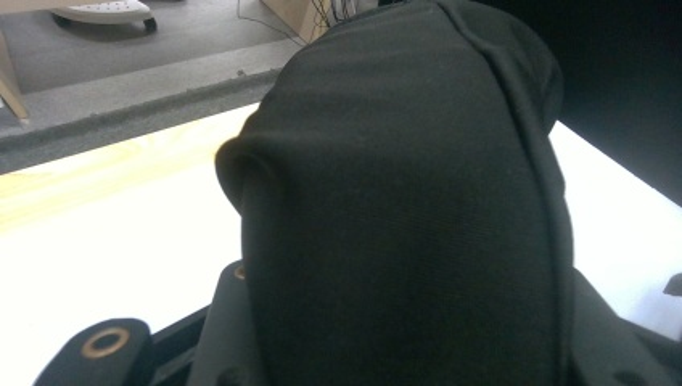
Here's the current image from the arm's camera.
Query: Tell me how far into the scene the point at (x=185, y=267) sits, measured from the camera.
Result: Close to 28.4 centimeters.
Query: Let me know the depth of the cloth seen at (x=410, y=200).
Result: It's roughly 6.0 centimeters from the lens.
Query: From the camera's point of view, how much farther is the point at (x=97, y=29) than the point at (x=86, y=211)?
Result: Approximately 119.0 centimeters.
